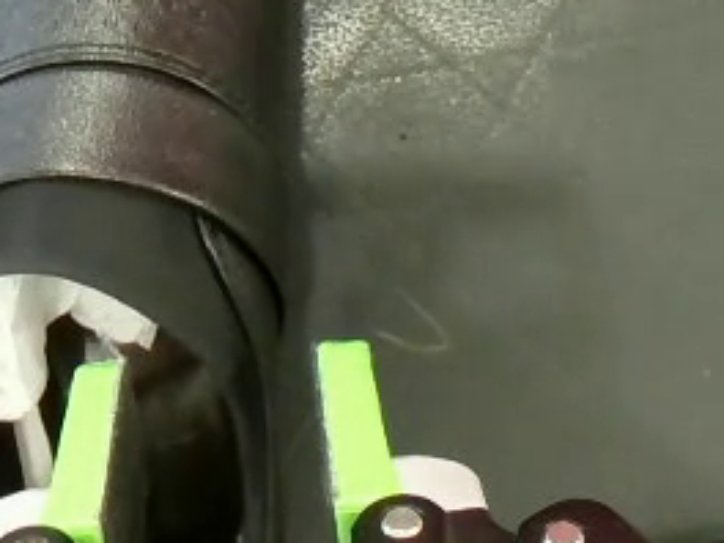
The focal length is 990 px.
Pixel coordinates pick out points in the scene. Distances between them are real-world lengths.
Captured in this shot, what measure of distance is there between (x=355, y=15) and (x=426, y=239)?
2.29 inches

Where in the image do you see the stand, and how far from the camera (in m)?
[563,149], 0.244 m

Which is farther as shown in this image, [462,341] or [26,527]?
[462,341]

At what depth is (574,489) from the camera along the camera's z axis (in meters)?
0.260

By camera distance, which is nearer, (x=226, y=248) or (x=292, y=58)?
(x=226, y=248)

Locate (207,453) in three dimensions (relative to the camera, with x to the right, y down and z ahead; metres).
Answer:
(-0.026, 0.031, 0.167)

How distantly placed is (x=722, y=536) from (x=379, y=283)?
121 millimetres

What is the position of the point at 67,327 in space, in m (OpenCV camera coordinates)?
(-0.055, 0.011, 0.182)

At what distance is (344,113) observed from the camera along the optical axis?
0.243m

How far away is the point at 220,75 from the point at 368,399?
2.86 inches

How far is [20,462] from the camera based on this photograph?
0.618ft

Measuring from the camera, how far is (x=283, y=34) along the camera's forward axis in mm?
190

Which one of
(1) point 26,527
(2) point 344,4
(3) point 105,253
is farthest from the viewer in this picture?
(2) point 344,4

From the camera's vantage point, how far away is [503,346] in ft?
0.831

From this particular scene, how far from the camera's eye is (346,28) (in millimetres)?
239

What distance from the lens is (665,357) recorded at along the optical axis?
0.253 meters

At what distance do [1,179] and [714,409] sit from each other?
19.1 centimetres

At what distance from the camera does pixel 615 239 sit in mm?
248
